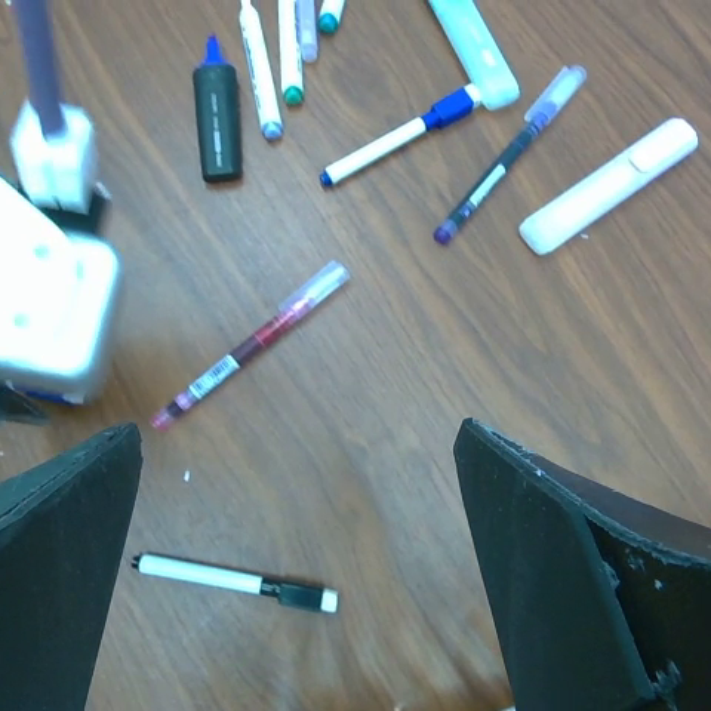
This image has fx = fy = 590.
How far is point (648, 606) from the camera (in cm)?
6.7
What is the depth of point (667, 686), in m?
0.068
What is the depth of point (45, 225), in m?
0.155
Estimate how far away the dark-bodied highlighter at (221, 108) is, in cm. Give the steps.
Physical size ~ 2.8 cm
Edge pixels: (195, 110), (239, 107)
Size in pixels = sqrt((239 - 195)**2 + (110 - 107)**2) = 44 px
Depth = focal length * physical size / size in pixels = 590 * 2.8 / 44 = 37.5 cm
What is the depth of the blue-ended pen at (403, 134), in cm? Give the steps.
Physical size ~ 11.3 cm
Edge pixels: (320, 181), (479, 93)
Size in pixels = sqrt((479 - 320)**2 + (181 - 93)**2) = 182 px
Depth = focal length * physical size / size in pixels = 590 * 11.3 / 182 = 36.6 cm
